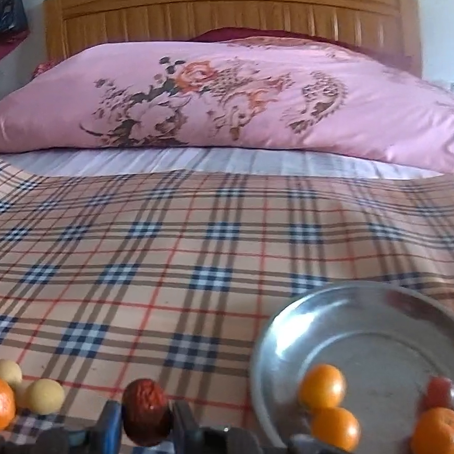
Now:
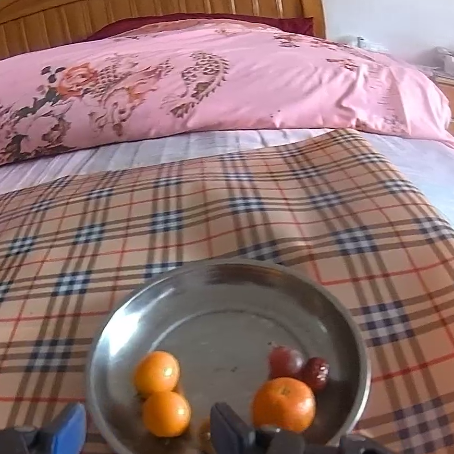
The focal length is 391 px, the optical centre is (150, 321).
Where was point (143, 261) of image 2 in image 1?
[286, 269]
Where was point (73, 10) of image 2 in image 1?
[178, 10]
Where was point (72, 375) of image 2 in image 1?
[220, 377]
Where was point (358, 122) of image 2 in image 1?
out of view
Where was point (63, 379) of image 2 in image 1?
[211, 380]
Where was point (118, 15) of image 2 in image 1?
[222, 22]
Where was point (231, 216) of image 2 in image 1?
[371, 240]
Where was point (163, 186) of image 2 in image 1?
[298, 198]
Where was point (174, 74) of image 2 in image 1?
[295, 89]
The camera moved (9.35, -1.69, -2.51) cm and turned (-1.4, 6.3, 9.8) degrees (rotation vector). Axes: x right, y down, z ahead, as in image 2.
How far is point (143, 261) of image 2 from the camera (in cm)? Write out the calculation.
Same point in image 1: (286, 269)
Lens distortion: too large to triangulate
Estimated depth ≈ 41.9 cm
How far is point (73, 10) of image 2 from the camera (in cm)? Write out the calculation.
Same point in image 1: (178, 10)
Lens distortion: too large to triangulate
Estimated depth ≈ 145.3 cm
